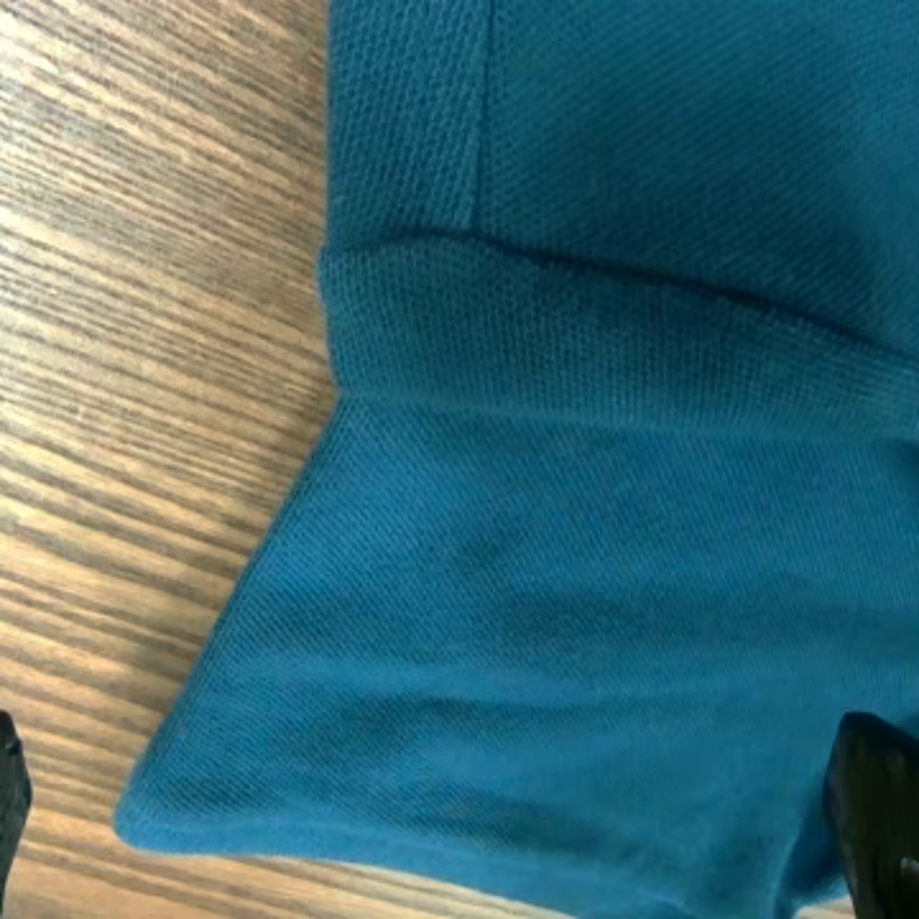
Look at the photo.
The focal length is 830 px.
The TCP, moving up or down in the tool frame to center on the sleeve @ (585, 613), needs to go 2 cm down.
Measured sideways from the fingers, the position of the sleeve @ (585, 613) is 3 cm to the right.
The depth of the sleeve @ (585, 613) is 16 cm.
